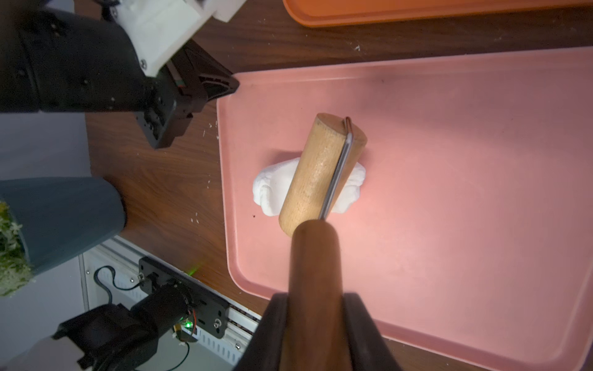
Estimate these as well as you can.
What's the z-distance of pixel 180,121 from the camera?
18 cm
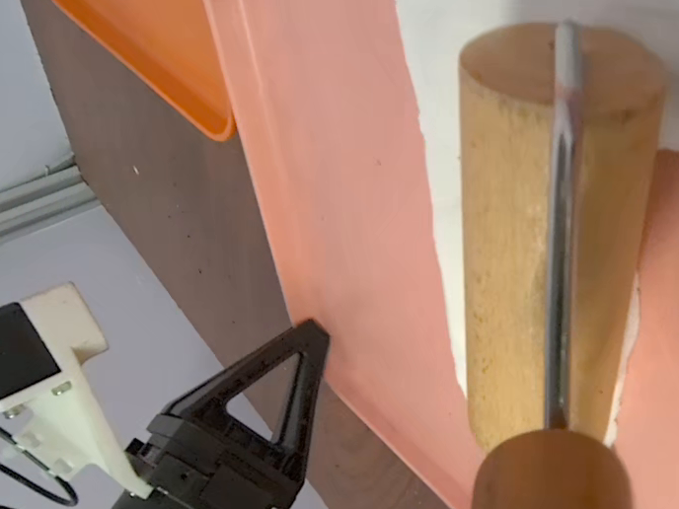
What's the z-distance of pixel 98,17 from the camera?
43 cm
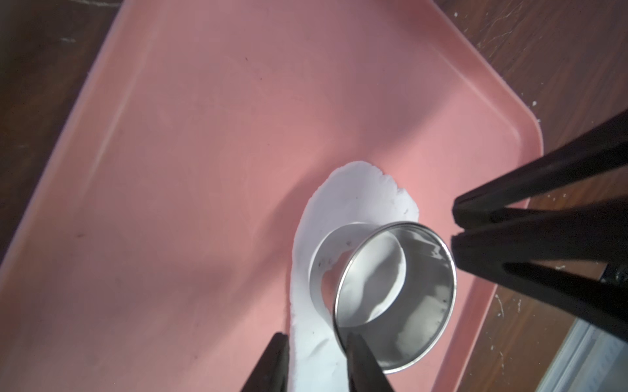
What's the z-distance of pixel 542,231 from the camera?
7 cm
